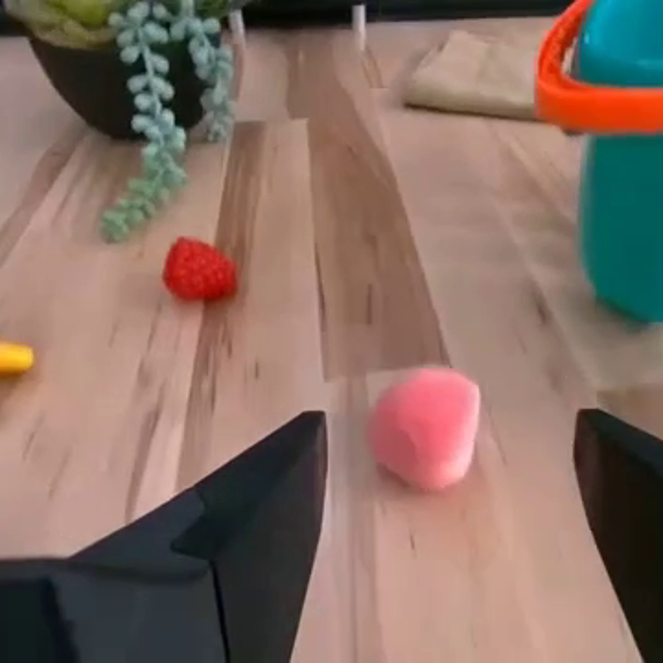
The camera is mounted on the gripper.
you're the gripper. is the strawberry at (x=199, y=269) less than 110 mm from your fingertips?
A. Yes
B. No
B
